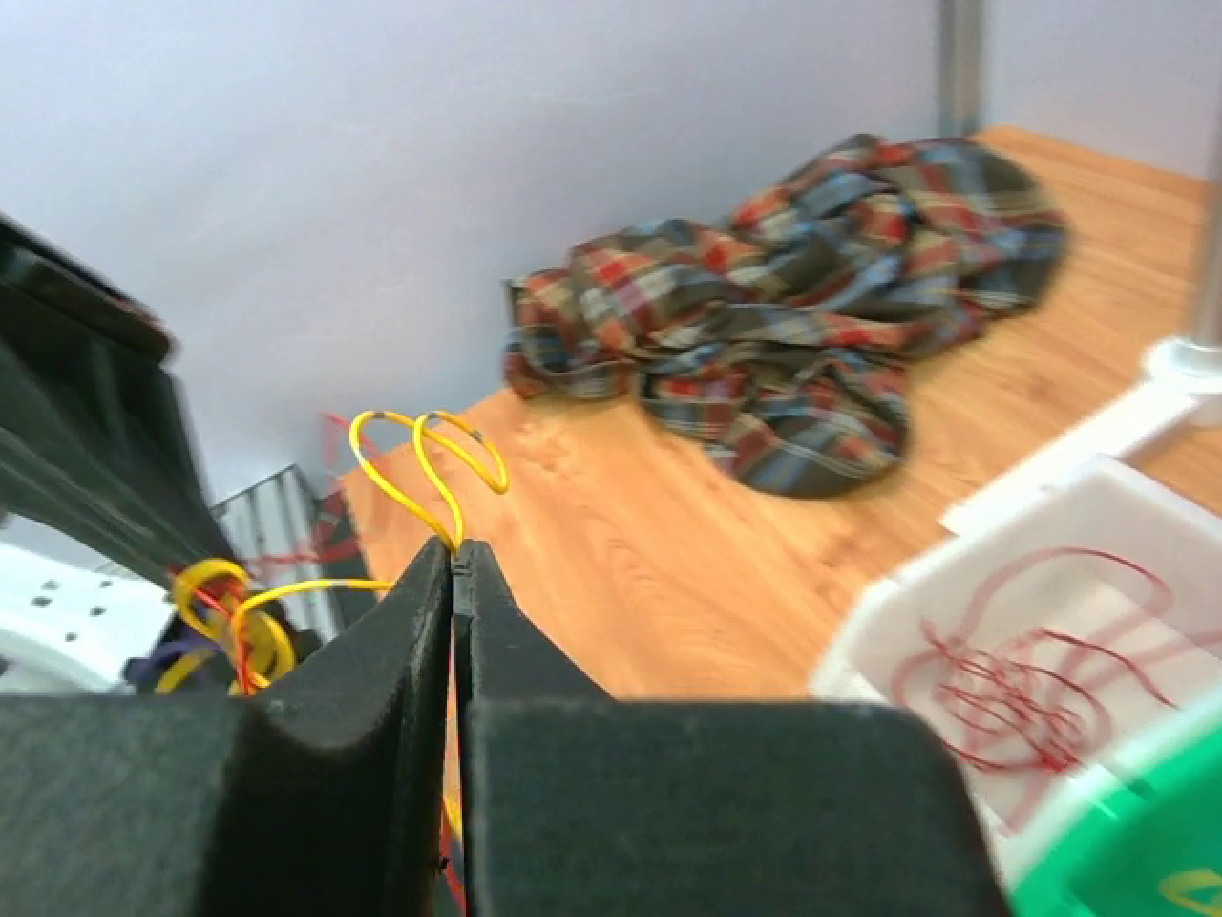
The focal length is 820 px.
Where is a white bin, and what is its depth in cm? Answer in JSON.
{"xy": [1064, 572], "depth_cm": 42.4}
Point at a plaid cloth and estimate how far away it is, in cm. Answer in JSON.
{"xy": [755, 319], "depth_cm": 57.8}
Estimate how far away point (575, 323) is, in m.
0.64
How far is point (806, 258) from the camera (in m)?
0.59
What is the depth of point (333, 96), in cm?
61.3
